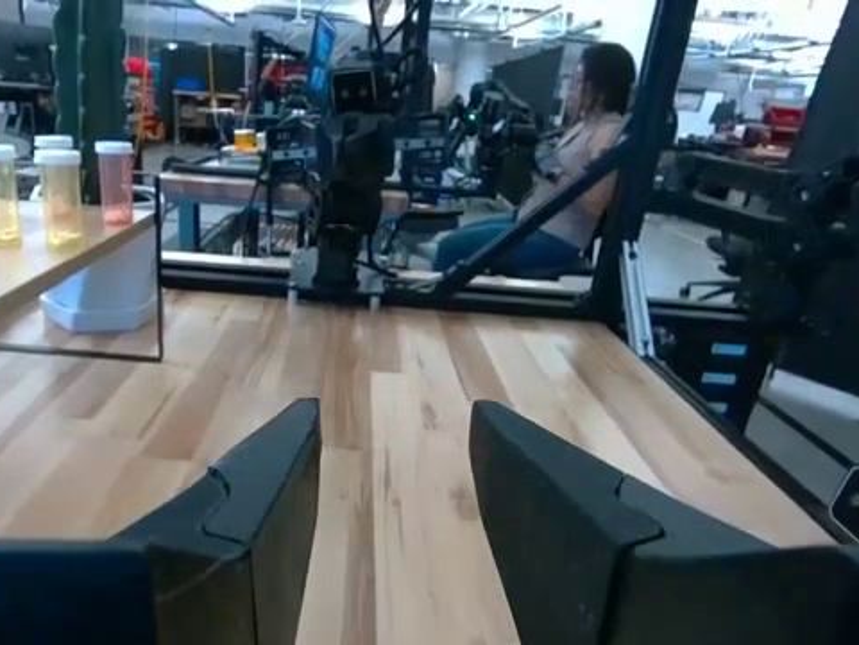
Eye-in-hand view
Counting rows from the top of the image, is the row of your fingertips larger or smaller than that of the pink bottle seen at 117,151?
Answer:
larger
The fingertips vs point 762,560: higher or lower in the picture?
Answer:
higher
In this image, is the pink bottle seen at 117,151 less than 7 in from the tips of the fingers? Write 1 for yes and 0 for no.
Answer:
0
